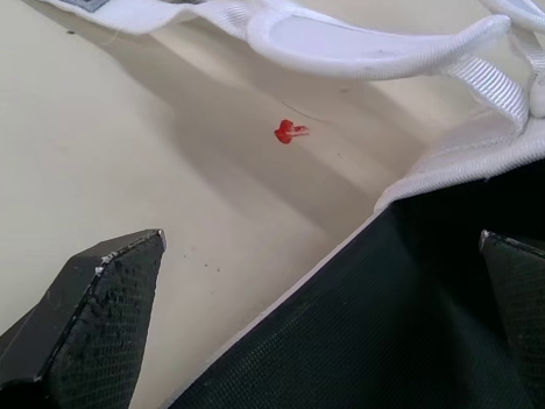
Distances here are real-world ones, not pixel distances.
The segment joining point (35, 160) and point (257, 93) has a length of 8.2 cm.
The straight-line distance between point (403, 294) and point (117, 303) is 6.4 cm.
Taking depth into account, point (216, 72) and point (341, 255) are 10.0 cm apart.
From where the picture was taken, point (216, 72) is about 17.8 cm away.
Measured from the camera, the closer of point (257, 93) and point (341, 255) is point (341, 255).
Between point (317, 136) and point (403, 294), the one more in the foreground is point (403, 294).
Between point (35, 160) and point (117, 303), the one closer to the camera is point (117, 303).
